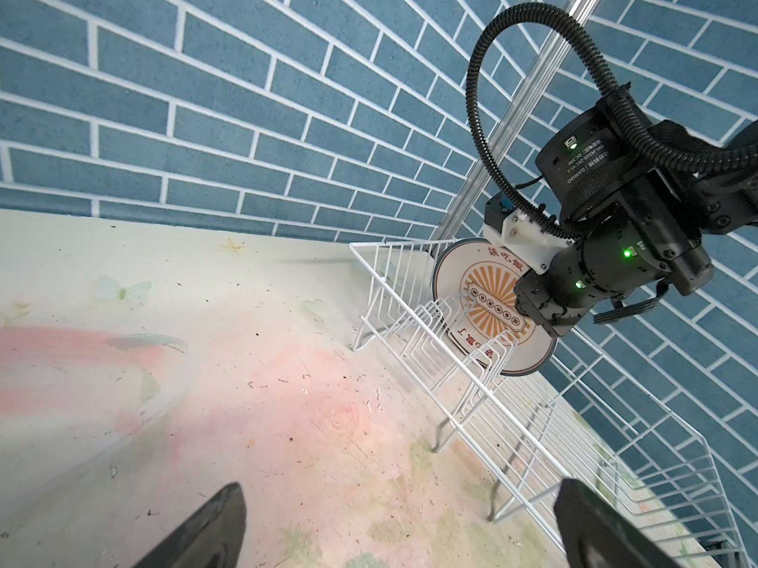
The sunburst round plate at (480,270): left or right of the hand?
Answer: right
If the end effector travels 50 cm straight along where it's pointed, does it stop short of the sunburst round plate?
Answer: nope
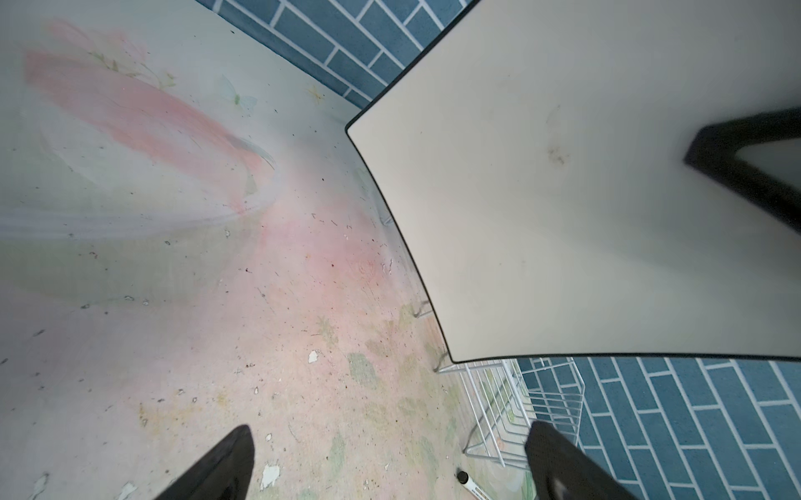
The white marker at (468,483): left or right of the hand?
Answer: right
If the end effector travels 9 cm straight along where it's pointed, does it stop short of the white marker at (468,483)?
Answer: yep
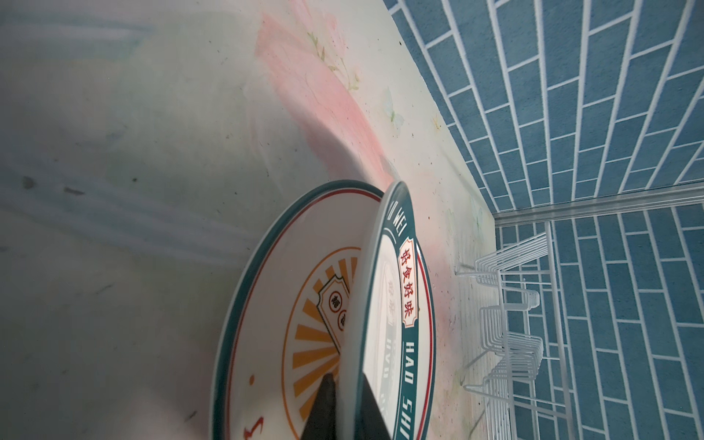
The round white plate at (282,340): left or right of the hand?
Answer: left
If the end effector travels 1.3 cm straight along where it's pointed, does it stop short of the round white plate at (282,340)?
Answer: yep
